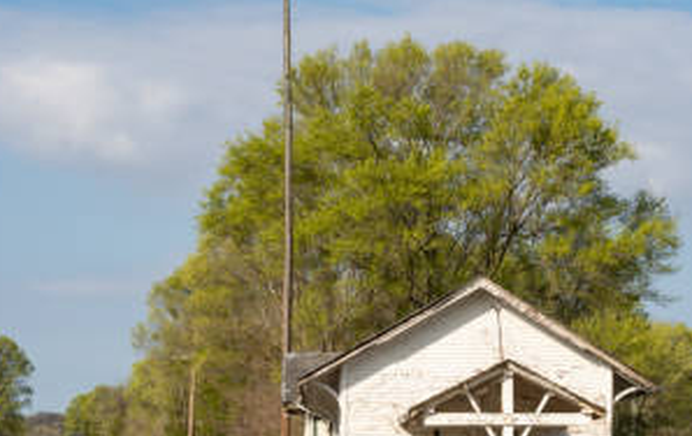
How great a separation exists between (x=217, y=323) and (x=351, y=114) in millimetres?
14688

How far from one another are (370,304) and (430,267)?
312 centimetres

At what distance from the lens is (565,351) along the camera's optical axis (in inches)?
1217

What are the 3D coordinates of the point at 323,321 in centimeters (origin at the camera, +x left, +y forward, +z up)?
(81, 4821, -381)

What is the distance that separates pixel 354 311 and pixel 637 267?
10.4 meters

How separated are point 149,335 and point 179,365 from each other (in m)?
7.85

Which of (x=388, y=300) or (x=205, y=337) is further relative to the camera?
(x=205, y=337)

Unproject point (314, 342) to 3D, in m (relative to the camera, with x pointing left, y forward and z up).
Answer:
(1.16, 48.68, -4.63)

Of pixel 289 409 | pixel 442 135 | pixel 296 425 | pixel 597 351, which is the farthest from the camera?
pixel 296 425

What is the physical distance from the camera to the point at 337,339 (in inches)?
1911

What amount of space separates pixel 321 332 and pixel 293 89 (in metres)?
9.15

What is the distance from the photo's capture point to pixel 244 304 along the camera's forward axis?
55.8 metres

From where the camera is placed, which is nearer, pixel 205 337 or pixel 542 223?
pixel 542 223

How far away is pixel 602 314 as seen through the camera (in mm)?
43001

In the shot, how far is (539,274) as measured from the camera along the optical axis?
44.5 meters

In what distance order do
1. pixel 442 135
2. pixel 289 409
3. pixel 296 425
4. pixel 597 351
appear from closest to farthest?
pixel 597 351 < pixel 289 409 < pixel 442 135 < pixel 296 425

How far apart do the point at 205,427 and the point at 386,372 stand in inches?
1399

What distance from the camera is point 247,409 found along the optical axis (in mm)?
56157

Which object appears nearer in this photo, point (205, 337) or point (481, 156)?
point (481, 156)

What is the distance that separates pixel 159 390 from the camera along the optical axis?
75.2 meters

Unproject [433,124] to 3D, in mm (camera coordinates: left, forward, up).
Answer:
(-3118, 46702, 3358)

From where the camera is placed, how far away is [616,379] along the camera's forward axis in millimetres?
31515

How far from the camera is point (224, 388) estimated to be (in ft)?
192
